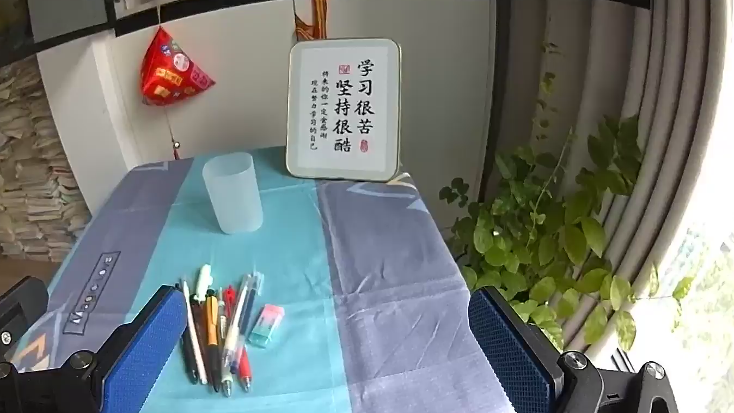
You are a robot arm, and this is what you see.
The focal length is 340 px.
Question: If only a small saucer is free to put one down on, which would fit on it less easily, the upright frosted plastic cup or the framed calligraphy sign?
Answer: the framed calligraphy sign

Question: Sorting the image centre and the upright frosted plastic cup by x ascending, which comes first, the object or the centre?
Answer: the object

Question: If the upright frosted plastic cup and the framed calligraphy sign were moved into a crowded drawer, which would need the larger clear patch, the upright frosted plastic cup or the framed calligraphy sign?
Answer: the framed calligraphy sign

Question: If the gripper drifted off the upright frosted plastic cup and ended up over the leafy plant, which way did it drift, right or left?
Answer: right

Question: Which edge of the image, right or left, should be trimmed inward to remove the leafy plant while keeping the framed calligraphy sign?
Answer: right

